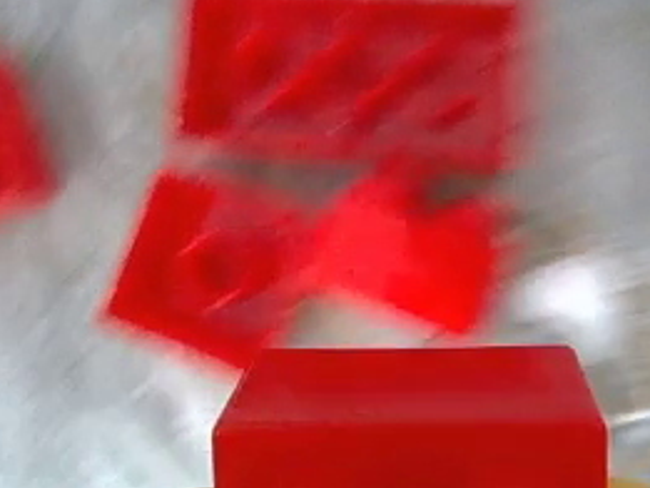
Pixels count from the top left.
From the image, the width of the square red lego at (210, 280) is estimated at 3 cm.
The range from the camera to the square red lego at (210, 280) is 18 cm.
